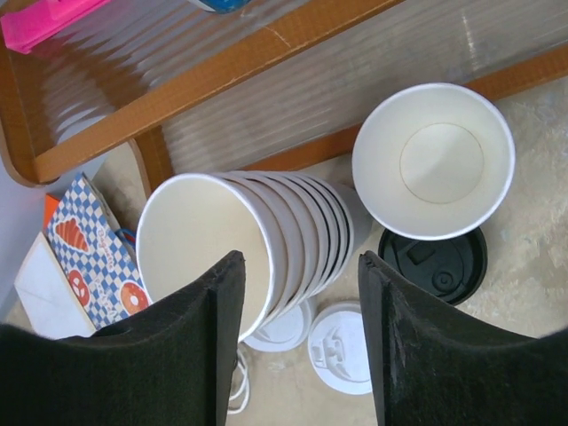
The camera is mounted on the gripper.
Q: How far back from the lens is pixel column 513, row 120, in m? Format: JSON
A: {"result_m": 0.302}
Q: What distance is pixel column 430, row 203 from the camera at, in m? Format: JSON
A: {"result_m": 0.293}
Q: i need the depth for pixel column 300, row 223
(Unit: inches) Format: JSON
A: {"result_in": 8.0}
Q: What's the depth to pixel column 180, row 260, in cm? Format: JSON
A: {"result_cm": 22.2}
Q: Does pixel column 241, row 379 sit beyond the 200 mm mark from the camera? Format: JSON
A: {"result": true}
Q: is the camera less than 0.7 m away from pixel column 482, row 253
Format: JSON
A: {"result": true}
